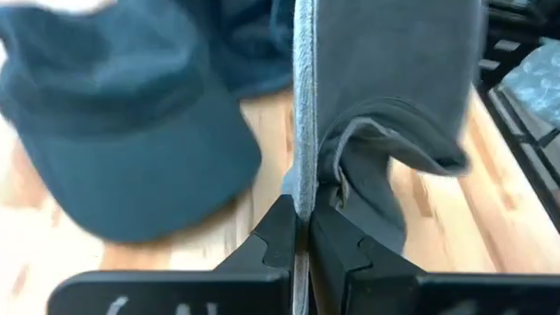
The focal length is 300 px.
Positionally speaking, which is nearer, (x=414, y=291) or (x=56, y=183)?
(x=414, y=291)

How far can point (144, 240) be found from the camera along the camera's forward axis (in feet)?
0.626

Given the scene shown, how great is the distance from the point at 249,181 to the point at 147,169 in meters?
0.081

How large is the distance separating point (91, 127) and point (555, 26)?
0.745m

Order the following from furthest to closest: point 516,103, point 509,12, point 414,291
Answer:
point 516,103
point 509,12
point 414,291

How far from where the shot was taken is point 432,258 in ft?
0.803

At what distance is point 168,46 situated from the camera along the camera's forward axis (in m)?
0.224

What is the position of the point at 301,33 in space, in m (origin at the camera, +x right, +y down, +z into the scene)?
(0.006, -0.037, 0.088)

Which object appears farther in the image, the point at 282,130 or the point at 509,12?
the point at 509,12

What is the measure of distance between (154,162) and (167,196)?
0.025 m

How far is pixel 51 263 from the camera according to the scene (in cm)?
18.1

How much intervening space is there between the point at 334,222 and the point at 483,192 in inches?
11.49

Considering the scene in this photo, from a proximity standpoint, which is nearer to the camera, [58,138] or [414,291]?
[414,291]

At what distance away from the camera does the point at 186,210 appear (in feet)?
0.642

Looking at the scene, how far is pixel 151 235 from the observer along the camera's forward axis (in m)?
0.191

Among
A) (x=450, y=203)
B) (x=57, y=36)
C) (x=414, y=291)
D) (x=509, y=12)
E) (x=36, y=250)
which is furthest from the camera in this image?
(x=509, y=12)

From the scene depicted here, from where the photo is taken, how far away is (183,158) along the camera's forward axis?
0.673ft

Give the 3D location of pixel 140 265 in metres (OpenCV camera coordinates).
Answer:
(-0.091, 0.071, 0.192)

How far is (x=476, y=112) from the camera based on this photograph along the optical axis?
380 millimetres

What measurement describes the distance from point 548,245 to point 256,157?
0.944 feet

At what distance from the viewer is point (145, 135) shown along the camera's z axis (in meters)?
0.201

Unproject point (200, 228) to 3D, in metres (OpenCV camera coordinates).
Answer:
(-0.057, 0.052, 0.215)

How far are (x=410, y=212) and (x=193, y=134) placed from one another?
0.197 metres
